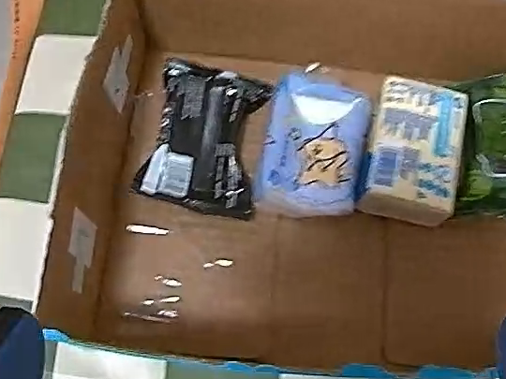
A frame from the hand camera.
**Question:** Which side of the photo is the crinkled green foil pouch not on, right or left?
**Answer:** left

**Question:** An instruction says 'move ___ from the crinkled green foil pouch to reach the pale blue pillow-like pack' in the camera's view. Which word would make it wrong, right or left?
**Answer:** right

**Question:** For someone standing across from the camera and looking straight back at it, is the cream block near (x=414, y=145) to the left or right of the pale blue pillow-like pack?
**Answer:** left

